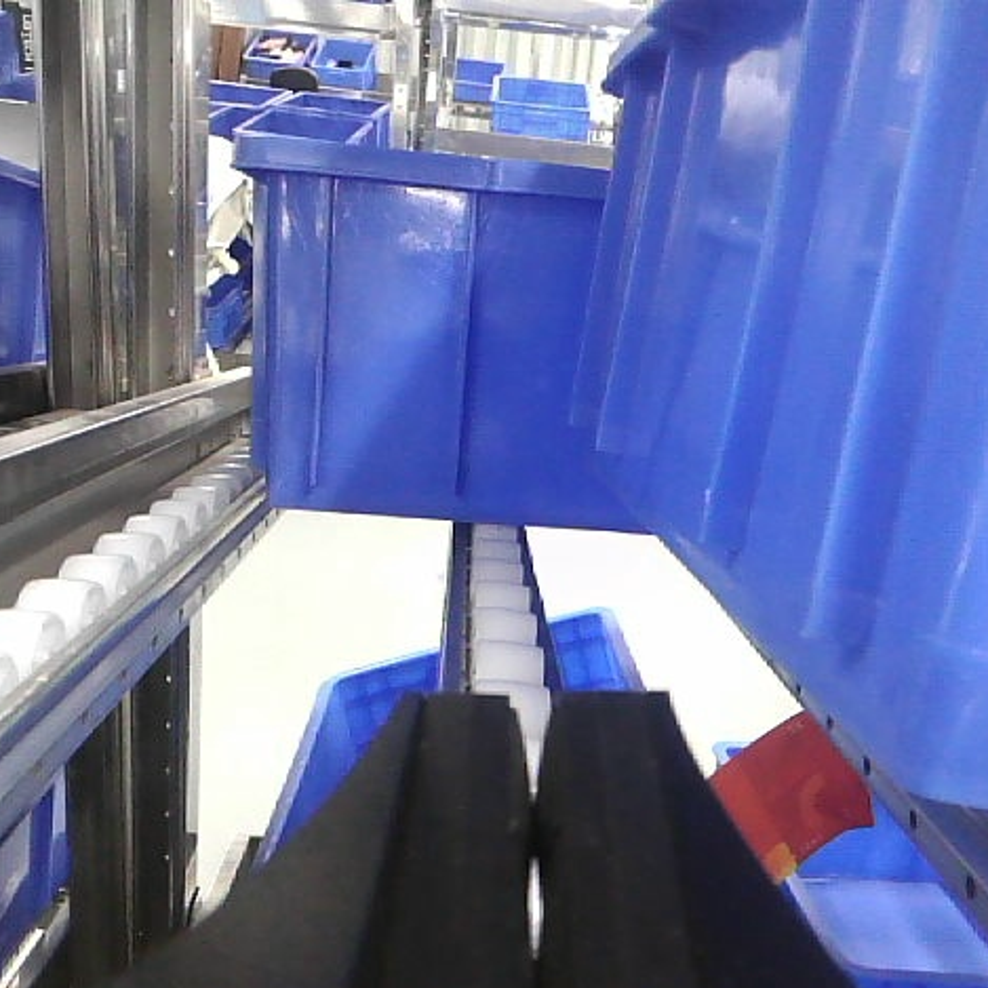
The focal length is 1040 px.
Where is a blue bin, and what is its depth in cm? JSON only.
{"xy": [420, 283], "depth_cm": 49.8}
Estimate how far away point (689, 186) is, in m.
0.35
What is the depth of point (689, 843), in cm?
8.5
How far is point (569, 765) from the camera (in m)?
0.10
